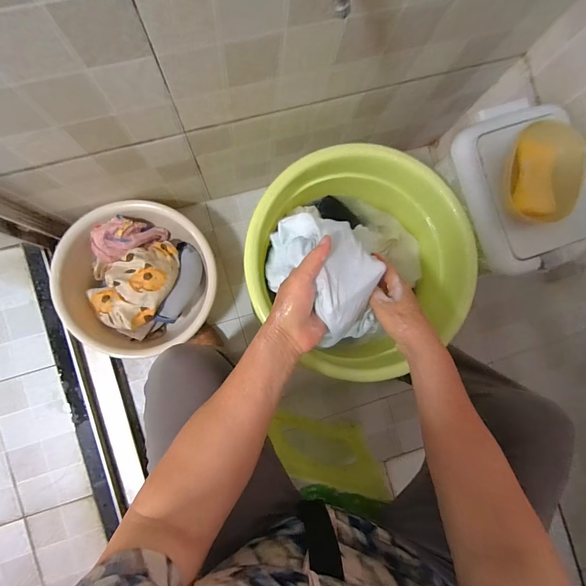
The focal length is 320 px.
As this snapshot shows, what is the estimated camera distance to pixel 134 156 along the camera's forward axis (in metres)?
0.529

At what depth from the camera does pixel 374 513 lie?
50.2 centimetres

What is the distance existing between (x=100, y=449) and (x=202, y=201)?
59.4 cm

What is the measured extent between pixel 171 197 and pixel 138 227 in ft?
0.322

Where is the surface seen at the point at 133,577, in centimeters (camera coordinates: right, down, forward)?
(-11.2, 19.9, 21.5)

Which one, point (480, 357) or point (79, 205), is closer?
point (79, 205)

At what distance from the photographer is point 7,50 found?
30.9 cm

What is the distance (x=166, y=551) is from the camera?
0.804ft

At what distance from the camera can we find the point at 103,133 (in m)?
0.456

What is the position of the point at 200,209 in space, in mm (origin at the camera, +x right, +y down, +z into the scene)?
(-227, -204, 794)

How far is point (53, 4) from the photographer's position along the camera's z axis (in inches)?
11.26

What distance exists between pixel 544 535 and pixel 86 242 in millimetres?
823

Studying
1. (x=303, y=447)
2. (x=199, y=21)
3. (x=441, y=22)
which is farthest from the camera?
(x=303, y=447)

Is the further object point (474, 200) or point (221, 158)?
point (221, 158)

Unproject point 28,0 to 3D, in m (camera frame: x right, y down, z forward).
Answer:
(-0.222, -0.244, 0.275)

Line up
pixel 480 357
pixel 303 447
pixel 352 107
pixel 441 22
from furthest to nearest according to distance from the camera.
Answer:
pixel 480 357 → pixel 303 447 → pixel 352 107 → pixel 441 22

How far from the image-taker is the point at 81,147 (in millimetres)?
471

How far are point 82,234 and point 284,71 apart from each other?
0.500 meters

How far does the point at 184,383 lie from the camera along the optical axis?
35.4cm

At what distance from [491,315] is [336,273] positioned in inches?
27.42

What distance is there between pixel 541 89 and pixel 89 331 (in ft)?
3.105

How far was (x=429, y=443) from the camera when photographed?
0.350 m
